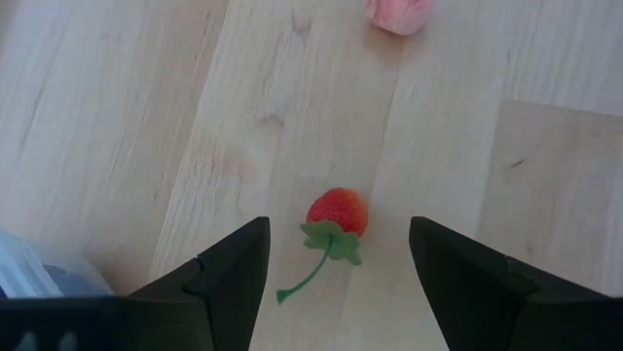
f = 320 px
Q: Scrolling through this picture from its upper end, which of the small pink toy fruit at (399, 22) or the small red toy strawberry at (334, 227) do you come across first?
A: The small pink toy fruit
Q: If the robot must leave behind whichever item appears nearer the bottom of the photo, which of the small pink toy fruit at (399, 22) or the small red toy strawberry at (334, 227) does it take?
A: The small pink toy fruit
